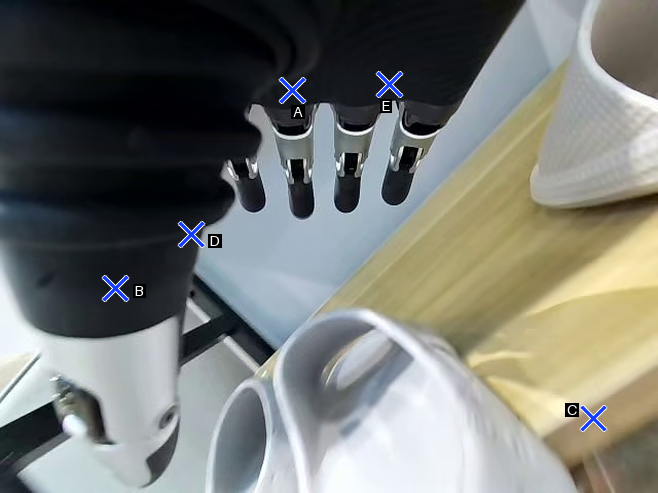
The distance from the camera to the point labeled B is 2.4 inches.
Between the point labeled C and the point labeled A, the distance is 8.8 inches.
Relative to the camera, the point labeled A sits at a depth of 2.8 inches.
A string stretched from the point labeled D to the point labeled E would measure 2.1 inches.
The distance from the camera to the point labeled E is 2.8 inches.
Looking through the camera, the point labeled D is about 2.5 inches away.
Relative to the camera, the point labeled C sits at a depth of 6.9 inches.
